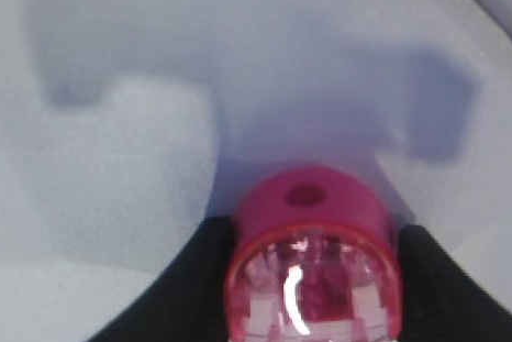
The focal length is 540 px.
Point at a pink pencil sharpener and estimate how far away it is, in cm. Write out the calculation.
Position in the image: (315, 280)
Endpoints: (230, 264), (395, 258)
Size in the image = √((395 − 230)² + (264 − 258)²) = 165 px
Actual size ≈ 3.1 cm
Distance from the camera = focal length × actual size ÷ size in the image = 540 × 3.1 ÷ 165 = 10.1 cm
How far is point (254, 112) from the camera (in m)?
0.10
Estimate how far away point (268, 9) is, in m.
0.10
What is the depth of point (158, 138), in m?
0.11
